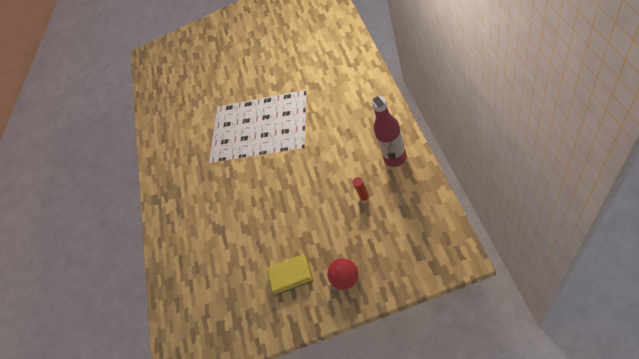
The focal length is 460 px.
Looking at this photo, is the cylinder located at x=360, y=188 or the point at x=234, y=130 farther from where the picture was taken?

The point at x=234, y=130.

From the camera's viewpoint, is the point at x=307, y=355 closer in than the bottle located at x=388, y=134?

No.

Is the point at x=188, y=260 or is the point at x=223, y=112 the farther one from the camera?

The point at x=223, y=112.

Say which is nearer to the lens: the point at x=182, y=47 or the sponge located at x=289, y=274.

The sponge located at x=289, y=274.

Where along the depth axis is the point at x=216, y=137, counting from the camera?

1.39 m.

What distance separates the sponge located at x=289, y=274 from the cylinder located at x=360, y=188?

0.26 m.

